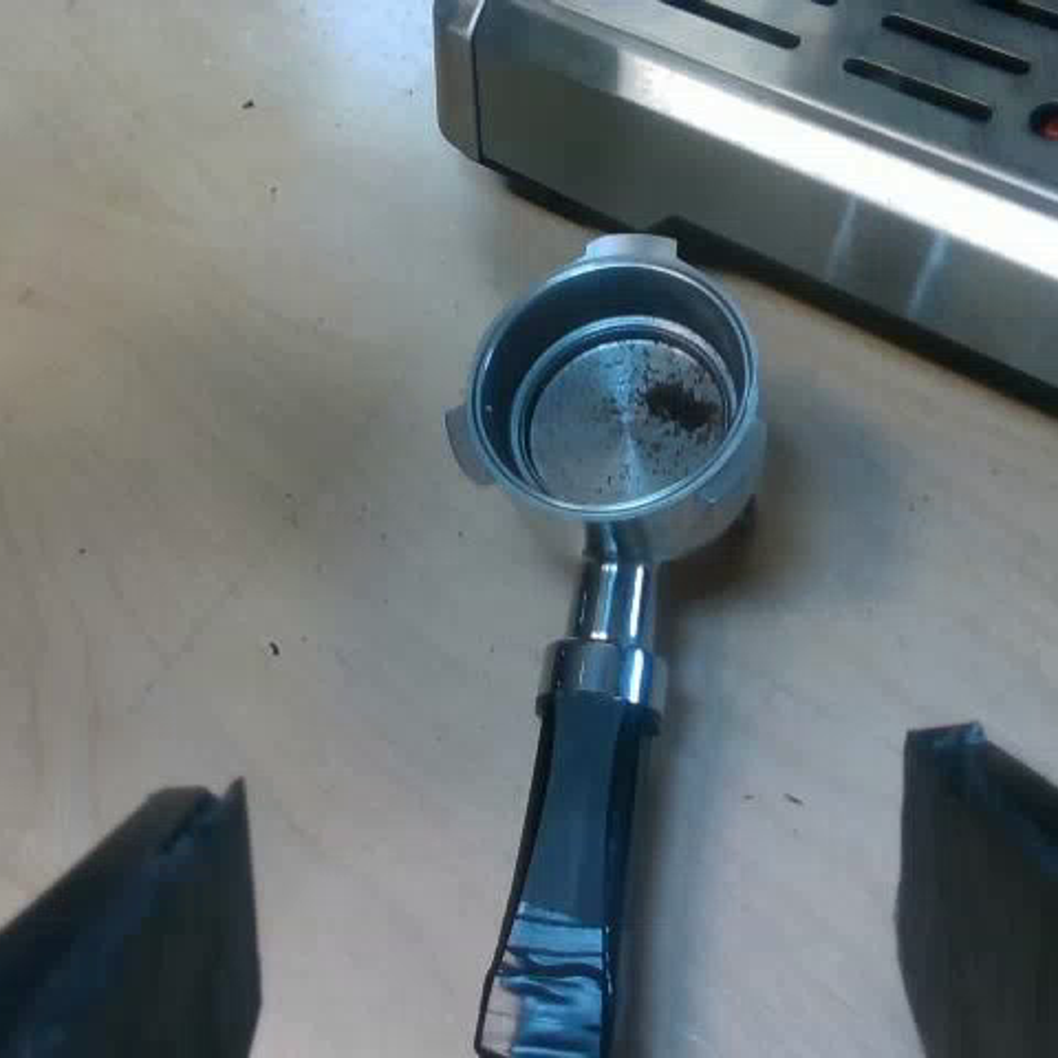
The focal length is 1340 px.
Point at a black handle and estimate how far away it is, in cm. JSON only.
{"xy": [552, 986], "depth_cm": 24.8}
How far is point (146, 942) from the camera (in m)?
0.091
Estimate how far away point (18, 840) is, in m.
0.317
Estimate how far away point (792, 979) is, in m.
0.268
